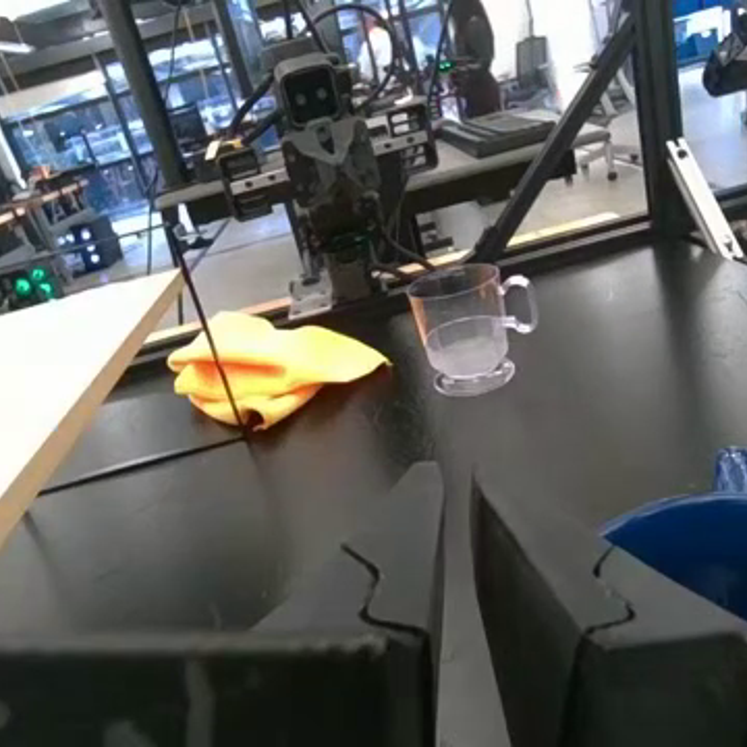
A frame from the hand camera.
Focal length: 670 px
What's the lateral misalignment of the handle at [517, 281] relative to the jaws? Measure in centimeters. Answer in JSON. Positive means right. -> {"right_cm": 8.0}
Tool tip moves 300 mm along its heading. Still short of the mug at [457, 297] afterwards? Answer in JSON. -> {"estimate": true}
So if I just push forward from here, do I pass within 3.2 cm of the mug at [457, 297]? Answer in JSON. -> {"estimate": false}
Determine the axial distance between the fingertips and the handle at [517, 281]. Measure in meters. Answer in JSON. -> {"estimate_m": 0.402}
